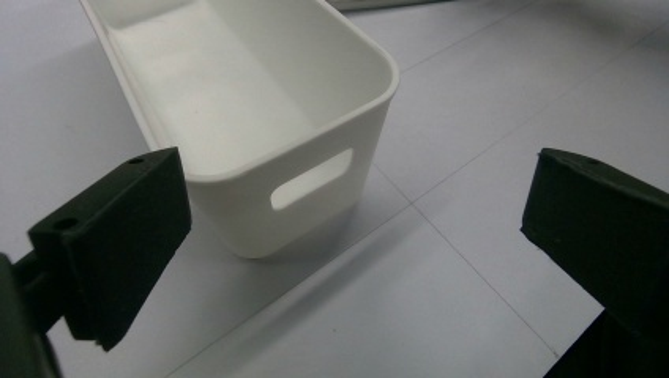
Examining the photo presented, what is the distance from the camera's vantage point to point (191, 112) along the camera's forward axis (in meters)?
0.25

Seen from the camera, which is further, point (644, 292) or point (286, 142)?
point (286, 142)

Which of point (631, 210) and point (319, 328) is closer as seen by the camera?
point (631, 210)

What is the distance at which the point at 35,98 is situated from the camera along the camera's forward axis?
25.4 centimetres

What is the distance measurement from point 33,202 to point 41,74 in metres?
0.12

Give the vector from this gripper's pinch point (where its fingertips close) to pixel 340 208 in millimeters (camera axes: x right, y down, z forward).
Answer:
(-2, 16, 91)

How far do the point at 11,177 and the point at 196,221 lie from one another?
129 millimetres

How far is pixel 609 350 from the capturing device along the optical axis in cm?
17.0

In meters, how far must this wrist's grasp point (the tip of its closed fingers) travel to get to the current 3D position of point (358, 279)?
0.10

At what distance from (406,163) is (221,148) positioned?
4.89 inches

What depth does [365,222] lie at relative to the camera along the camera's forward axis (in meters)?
0.21

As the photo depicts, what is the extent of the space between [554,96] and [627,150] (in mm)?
62

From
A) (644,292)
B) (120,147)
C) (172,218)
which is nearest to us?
(644,292)

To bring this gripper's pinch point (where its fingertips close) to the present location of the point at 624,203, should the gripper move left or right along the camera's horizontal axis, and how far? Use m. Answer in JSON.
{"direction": "right", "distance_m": 0.047}

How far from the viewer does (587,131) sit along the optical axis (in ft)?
0.81

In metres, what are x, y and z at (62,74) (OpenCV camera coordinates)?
(-0.214, -0.090, 0.267)

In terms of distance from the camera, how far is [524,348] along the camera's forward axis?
172mm

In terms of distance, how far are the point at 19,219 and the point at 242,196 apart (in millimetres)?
175

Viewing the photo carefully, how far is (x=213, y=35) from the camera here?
0.29 meters

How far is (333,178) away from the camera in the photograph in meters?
0.16

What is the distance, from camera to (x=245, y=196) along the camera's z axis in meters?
0.13

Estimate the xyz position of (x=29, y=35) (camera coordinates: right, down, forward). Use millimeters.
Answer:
(-261, -132, 291)

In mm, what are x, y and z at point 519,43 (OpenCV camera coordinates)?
(161, -127, 296)

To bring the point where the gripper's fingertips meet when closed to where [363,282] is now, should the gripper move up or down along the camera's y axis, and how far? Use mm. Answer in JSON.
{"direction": "down", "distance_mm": 56}

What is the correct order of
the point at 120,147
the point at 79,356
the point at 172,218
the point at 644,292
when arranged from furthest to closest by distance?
the point at 120,147 > the point at 79,356 > the point at 172,218 > the point at 644,292

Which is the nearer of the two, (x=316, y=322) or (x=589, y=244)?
(x=589, y=244)

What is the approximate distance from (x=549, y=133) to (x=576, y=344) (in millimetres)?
143
